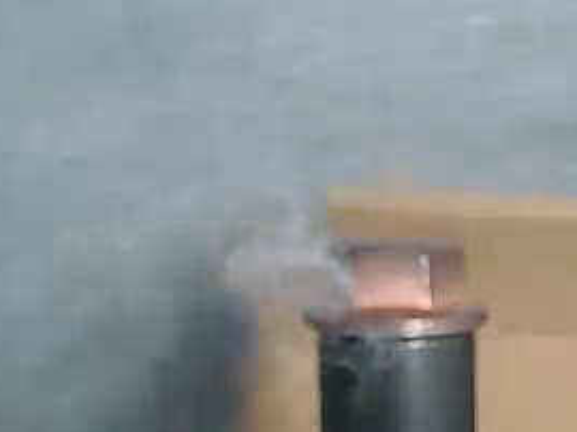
lens-to-spot at (266, 178) distance:
28 centimeters
more distant of the spot at (340, 317) / the spot at (400, 195):
the spot at (400, 195)
far object the spot at (193, 43) vs the spot at (451, 400):
the spot at (193, 43)
the spot at (206, 311) observed depth:
25 centimeters
the spot at (366, 114) depth:
29 centimeters
